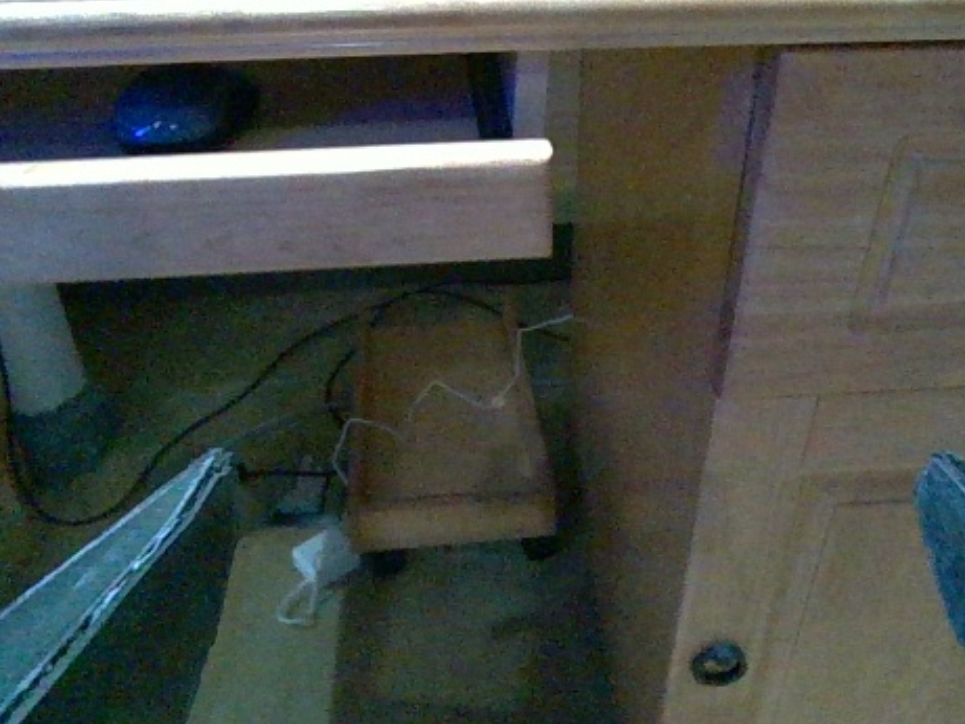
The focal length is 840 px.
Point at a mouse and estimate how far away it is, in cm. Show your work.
Position in the image: (178, 107)
Opposite edges: (114, 108), (256, 108)
Apparent span = 256 - 114 = 142 px
Real span: about 5.7 cm
Depth = focal length * real span / apparent span = 840 * 5.7 / 142 = 33.7 cm
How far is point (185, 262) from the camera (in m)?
0.323
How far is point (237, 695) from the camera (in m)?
0.868
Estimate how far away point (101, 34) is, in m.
0.331
